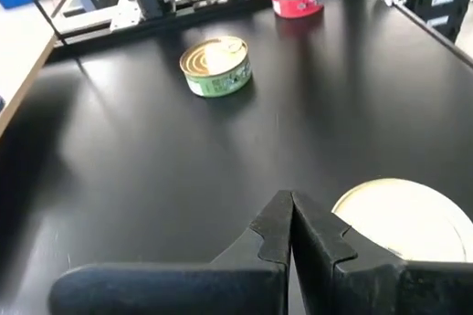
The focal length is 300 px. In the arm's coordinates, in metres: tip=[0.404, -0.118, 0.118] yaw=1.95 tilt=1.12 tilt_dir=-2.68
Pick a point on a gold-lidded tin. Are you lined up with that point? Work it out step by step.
Gold-lidded tin: pixel (215, 68)
Where the gripper would land if lowered straight down: (312, 306)
Offset right in the image ≈ -0.085 m
Offset up in the image ≈ 0.254 m
Image right, in the arm's axes = (cos(yaw), sin(yaw)) = (cos(1.95), sin(1.95)) = (-0.370, 0.929)
Image up, in the arm's axes = (-sin(yaw), cos(yaw)) = (-0.929, -0.370)
Move = offset right · image right + offset up · image up = -0.085 · (-0.370, 0.929) + 0.254 · (-0.929, -0.370) = (-0.205, -0.173) m
New position = tip + move = (0.404, -0.118) + (-0.205, -0.173) = (0.199, -0.291) m
Length of the move = √((-0.205)² + (-0.173)²) = 0.268 m
Lined up (within 0.02 m)? 0.268 ≥ 0.02, so no
